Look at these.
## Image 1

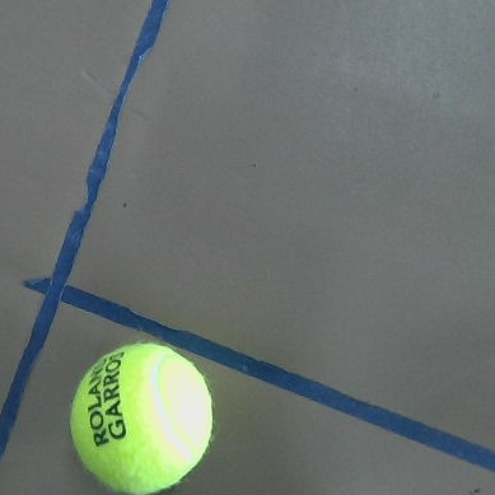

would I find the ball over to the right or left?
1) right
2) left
2) left
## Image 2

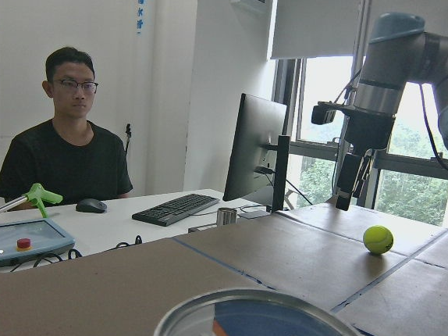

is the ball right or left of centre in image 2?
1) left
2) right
2) right
